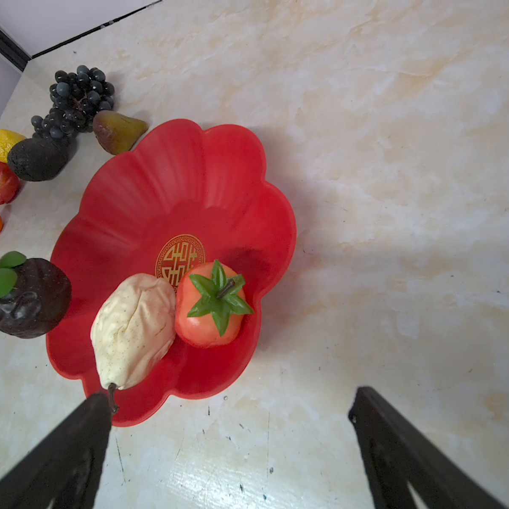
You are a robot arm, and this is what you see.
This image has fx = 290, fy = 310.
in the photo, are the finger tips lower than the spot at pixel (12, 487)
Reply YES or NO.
NO
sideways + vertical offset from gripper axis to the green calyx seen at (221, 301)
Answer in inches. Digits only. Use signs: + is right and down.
(-0.3, 1.3)
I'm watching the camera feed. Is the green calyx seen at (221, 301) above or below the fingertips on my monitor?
above
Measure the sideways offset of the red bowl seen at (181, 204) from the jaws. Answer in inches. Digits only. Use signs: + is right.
-2.3
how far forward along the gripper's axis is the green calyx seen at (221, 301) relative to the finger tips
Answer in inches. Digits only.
3.8
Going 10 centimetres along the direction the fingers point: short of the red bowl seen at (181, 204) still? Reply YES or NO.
YES
